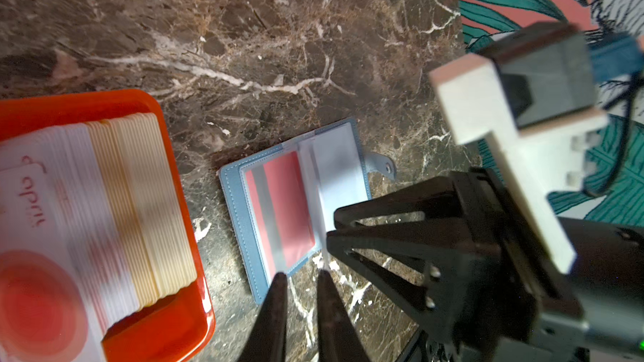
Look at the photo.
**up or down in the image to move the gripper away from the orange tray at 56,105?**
down

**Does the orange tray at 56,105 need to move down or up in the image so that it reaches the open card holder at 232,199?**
down

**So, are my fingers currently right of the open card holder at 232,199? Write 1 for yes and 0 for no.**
1

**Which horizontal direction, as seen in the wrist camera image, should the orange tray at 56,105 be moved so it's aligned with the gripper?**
right

